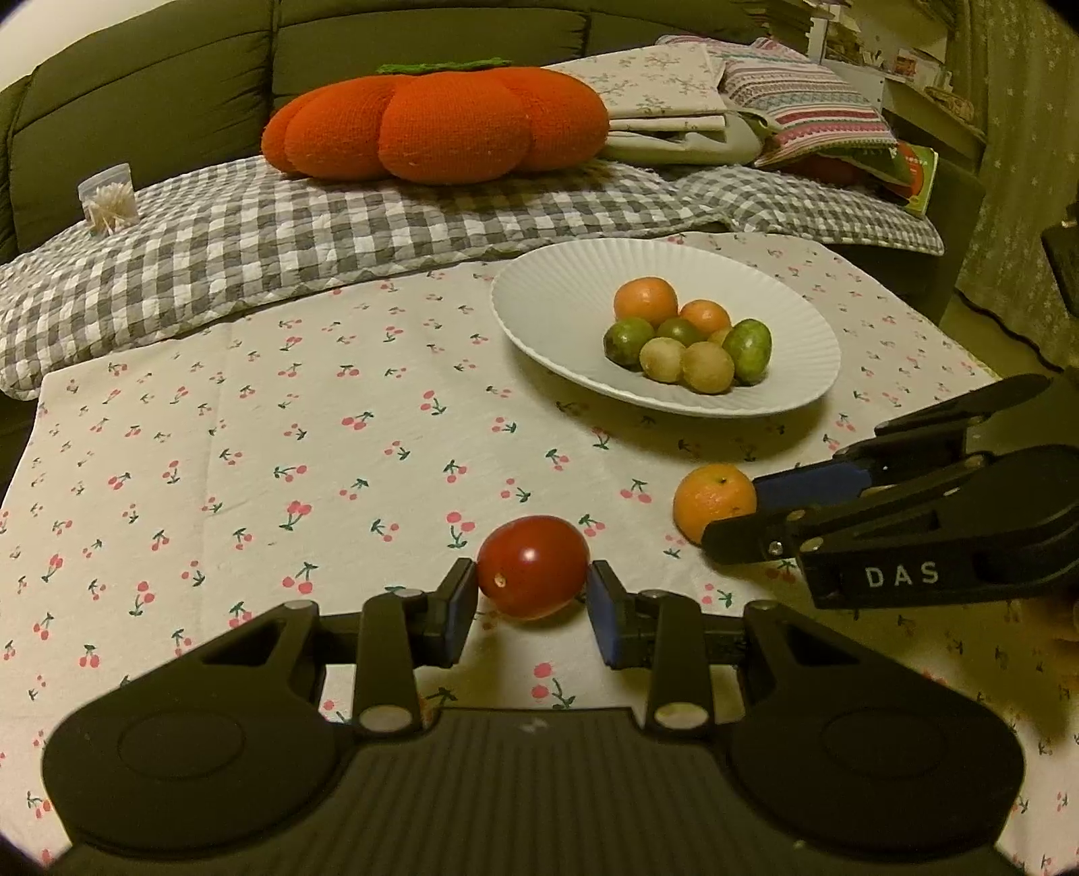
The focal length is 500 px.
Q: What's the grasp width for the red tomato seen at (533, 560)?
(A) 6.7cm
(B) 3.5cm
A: B
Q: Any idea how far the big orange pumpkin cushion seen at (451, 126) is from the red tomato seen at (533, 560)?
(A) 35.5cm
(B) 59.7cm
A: A
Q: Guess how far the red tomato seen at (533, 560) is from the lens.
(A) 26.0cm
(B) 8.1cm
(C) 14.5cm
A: C
